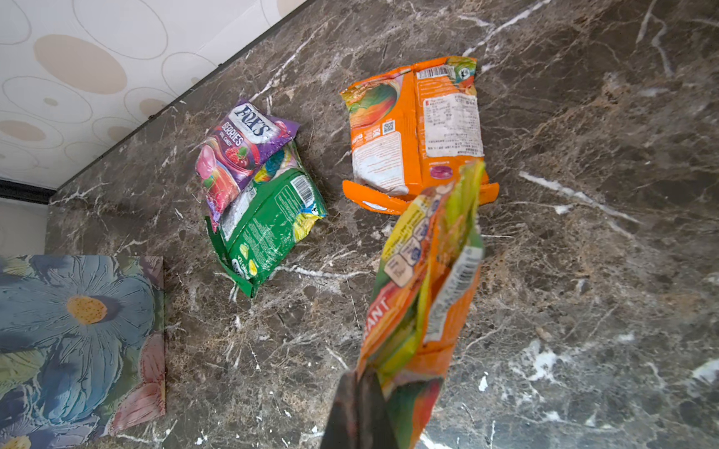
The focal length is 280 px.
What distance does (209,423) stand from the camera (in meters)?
0.34

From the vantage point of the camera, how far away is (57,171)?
641 millimetres

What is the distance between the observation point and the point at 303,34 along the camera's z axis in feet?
1.24

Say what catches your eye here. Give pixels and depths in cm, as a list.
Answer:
- multicoloured packet (427, 283): 9.9 cm
- purple packet (241, 154): 32.6 cm
- orange packet (414, 127): 24.4 cm
- flat green packet (269, 222): 30.4 cm

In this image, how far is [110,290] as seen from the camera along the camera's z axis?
13.46 inches

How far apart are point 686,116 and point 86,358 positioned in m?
0.57

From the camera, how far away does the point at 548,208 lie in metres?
0.23

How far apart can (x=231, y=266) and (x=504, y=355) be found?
11.59 inches

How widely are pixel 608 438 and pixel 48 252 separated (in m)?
0.97

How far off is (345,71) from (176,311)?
386mm

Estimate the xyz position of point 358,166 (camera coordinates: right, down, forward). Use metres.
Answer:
(-0.001, -0.051, 0.264)

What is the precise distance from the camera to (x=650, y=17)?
0.21 meters

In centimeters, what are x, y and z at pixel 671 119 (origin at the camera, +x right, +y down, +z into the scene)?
(22.4, -7.1, 20.1)

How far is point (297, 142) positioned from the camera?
352 millimetres

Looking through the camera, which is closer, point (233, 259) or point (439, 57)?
point (439, 57)

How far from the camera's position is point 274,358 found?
316mm

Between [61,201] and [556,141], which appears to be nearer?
[556,141]
